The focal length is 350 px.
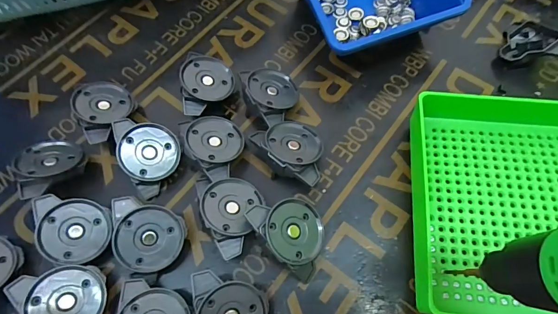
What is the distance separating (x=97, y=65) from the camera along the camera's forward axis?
0.327m

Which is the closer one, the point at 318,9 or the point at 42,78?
the point at 318,9

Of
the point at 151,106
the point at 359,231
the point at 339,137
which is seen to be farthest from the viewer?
the point at 151,106

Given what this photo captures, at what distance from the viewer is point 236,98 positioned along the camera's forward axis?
0.303 m

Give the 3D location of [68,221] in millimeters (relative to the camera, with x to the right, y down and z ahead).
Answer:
(-140, 43, 242)

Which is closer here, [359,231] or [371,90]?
[359,231]

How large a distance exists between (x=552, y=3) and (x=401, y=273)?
303 millimetres

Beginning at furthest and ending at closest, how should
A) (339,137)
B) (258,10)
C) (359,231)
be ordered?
(258,10), (339,137), (359,231)

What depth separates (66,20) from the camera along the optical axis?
0.352 m

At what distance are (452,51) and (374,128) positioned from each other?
4.34 inches

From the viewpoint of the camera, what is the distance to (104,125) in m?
0.278

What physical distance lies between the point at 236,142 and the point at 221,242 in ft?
0.252

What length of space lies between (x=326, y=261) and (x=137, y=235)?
5.00 inches

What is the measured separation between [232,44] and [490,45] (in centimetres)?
23.4

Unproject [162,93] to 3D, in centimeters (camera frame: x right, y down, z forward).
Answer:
(-10.1, -5.5, 31.0)

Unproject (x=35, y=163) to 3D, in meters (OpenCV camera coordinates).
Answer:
(-0.175, 0.005, 0.262)

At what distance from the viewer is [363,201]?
0.256 meters

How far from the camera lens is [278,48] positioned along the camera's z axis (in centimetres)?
32.3

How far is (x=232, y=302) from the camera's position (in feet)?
0.704

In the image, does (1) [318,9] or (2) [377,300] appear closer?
(2) [377,300]

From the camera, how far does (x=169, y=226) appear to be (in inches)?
9.52

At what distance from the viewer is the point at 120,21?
1.145ft

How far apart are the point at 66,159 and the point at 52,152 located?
0.037ft
